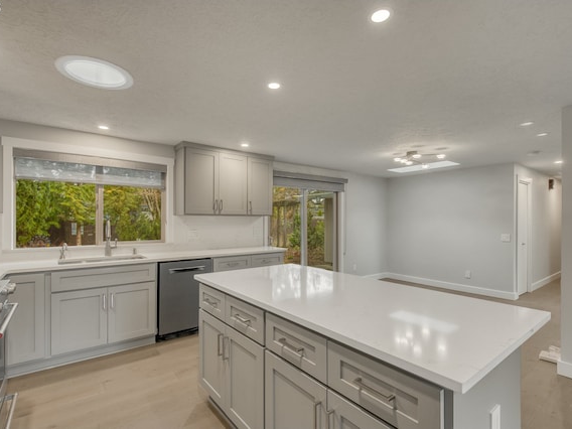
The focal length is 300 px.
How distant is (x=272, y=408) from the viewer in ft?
4.76

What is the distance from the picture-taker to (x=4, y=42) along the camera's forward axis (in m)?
1.59

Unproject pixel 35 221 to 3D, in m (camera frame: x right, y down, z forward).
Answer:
(-2.68, 0.07, 3.07)

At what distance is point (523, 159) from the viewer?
4818 mm

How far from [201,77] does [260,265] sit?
8.42ft

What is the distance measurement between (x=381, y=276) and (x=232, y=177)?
14.2 feet

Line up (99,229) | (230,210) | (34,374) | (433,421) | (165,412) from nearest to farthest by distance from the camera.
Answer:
(433,421) < (165,412) < (34,374) < (99,229) < (230,210)

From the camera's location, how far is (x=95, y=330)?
280 cm

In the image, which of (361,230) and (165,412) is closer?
(165,412)

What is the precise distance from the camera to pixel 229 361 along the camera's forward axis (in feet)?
5.87

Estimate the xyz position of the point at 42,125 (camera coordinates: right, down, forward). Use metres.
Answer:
(-2.52, -0.92, 2.98)

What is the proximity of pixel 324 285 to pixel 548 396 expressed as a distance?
2075 mm

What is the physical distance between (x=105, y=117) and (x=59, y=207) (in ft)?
4.05

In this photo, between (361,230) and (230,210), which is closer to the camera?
(230,210)

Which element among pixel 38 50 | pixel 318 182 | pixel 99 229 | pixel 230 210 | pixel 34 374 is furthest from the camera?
pixel 318 182

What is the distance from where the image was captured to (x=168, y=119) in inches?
112

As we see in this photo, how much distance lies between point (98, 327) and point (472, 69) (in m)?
3.77

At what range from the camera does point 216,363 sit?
1.93m

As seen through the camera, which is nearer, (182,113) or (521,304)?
(182,113)

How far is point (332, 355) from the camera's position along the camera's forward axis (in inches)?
45.1

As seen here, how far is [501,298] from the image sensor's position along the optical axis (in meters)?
5.12

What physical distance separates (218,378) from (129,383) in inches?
41.4

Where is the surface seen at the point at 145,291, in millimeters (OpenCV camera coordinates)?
(-1494, 817, 3088)
